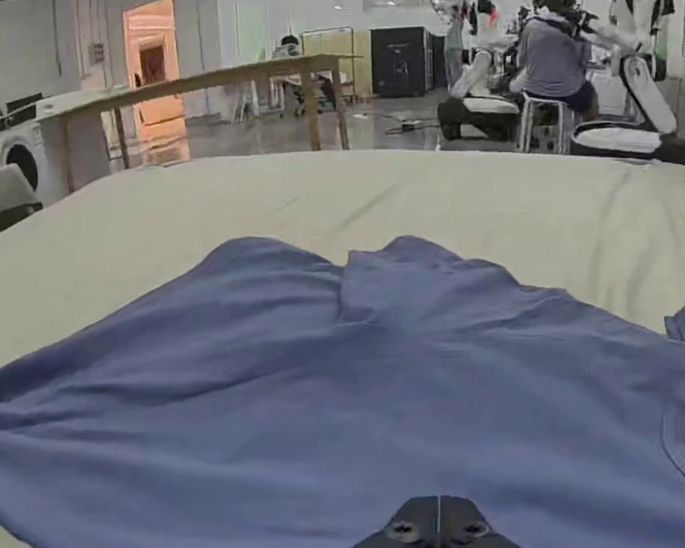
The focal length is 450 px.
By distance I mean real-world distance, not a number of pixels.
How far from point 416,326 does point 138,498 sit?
8.68 inches

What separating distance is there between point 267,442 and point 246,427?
21mm

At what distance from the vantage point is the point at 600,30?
5.908 ft

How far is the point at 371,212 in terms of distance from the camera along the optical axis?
0.636 meters

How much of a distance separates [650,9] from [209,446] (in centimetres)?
259.3

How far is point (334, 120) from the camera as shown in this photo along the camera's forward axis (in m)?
5.892

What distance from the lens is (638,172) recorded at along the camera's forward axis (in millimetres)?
804

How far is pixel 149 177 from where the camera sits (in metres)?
1.183

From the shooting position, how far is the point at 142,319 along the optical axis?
392 mm

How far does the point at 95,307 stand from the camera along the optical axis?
469mm

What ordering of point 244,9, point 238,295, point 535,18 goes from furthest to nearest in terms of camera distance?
point 244,9 → point 535,18 → point 238,295

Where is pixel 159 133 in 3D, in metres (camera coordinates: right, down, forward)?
(-3.128, -2.339, 7.017)

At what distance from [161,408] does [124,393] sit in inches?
1.54

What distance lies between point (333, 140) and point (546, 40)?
255.2 cm

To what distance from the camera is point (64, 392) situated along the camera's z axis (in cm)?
31.1

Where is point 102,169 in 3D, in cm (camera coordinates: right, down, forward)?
(-163.8, -70.9, 275.6)

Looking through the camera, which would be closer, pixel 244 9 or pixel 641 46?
pixel 641 46

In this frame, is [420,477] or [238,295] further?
[238,295]

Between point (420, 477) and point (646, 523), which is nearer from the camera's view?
point (646, 523)

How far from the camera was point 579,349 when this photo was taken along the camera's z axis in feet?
0.876

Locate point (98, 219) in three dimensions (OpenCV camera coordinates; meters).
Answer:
(-0.516, -0.120, 0.866)

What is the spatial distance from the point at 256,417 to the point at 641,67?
264.5 centimetres

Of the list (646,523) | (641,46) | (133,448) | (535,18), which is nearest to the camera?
(646,523)
